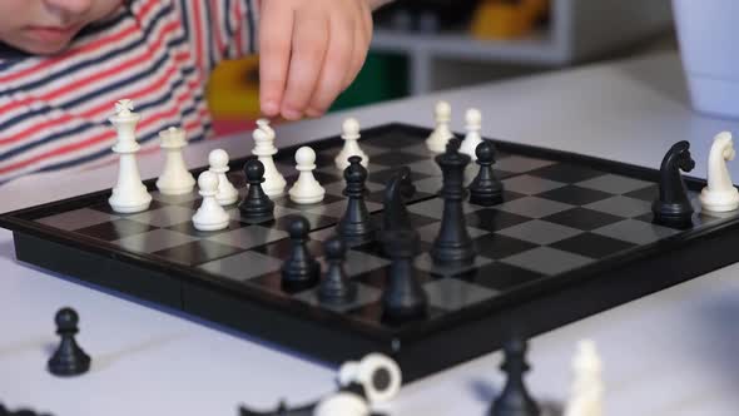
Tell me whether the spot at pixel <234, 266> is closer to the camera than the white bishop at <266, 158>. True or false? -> True.
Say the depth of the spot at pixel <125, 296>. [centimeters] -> Roughly 98.3 centimeters.
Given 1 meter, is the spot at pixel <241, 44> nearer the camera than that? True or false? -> False.
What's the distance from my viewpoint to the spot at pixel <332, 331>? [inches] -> The camera is 34.3 inches from the spot at pixel <332, 331>.
